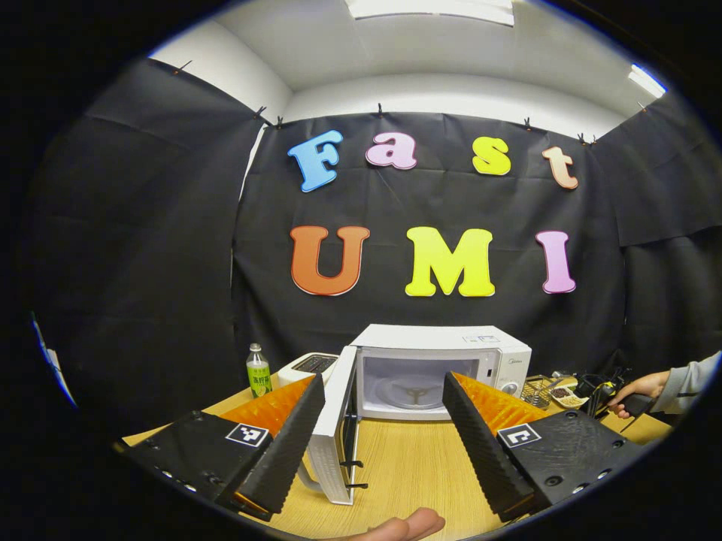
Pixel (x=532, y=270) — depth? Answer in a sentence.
In camera coordinates, pixel (x=532, y=270) has a depth of 747 millimeters.
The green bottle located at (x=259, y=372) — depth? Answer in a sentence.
In camera coordinates, the green bottle located at (x=259, y=372) has a depth of 516 millimeters.
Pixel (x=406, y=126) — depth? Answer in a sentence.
In camera coordinates, pixel (x=406, y=126) has a depth of 922 millimeters.
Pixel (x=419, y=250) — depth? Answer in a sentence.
In camera coordinates, pixel (x=419, y=250) has a depth of 861 millimeters.
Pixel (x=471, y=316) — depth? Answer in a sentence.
In camera coordinates, pixel (x=471, y=316) has a depth of 788 millimeters.
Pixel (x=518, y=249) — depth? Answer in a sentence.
In camera coordinates, pixel (x=518, y=249) has a depth of 781 millimeters.
